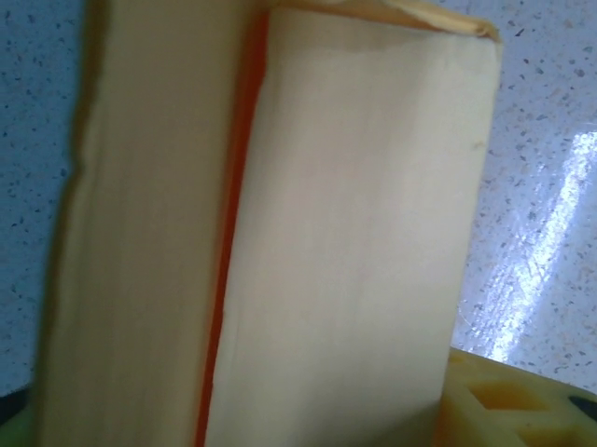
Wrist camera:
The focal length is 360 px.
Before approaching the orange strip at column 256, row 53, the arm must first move one centimetre to the left and seven centimetres up.
